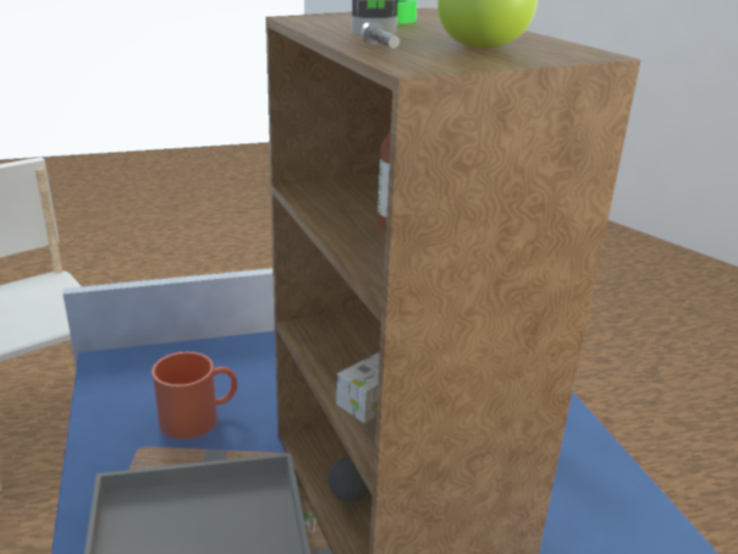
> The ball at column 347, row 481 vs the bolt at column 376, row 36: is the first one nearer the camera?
no
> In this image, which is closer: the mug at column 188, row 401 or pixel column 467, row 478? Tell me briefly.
Pixel column 467, row 478.
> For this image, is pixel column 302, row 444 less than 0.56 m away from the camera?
no
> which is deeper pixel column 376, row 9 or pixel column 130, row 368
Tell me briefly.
Pixel column 130, row 368 is further away.
